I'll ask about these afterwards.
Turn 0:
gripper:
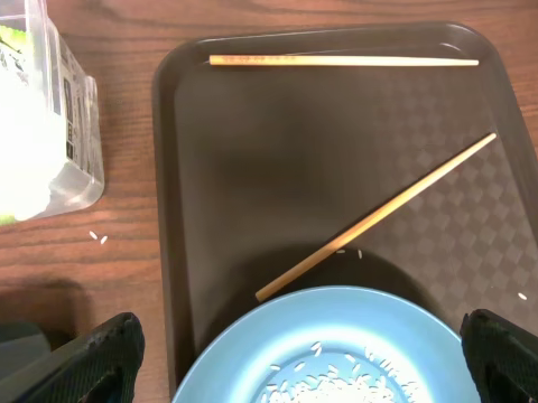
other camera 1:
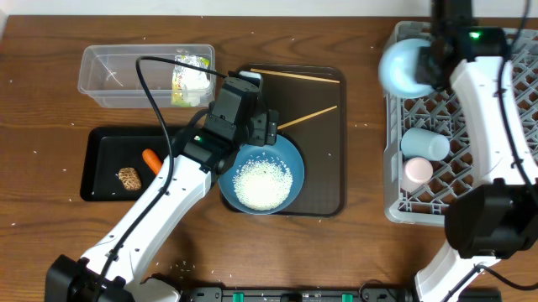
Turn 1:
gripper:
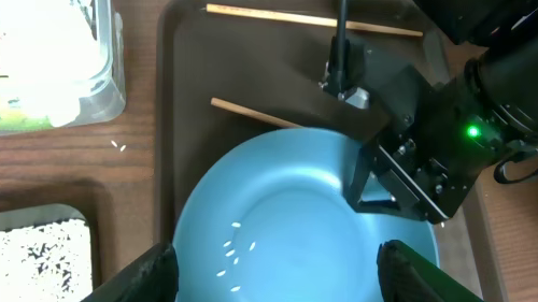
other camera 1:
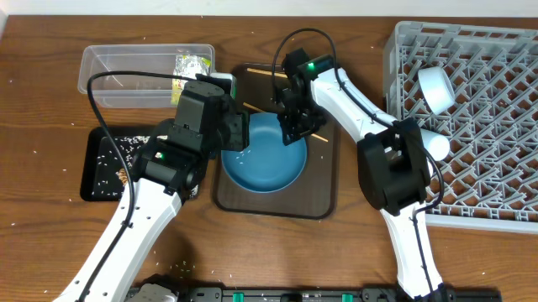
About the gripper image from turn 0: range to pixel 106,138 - 299 millimetres
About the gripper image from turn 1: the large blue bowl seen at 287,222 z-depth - 310 millimetres
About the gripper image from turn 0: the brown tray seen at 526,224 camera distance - 276 millimetres
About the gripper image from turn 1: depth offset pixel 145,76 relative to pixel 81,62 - 64 millimetres
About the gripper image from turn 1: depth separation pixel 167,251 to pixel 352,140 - 211 millimetres
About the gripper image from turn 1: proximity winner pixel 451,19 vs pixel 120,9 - pixel 451,19
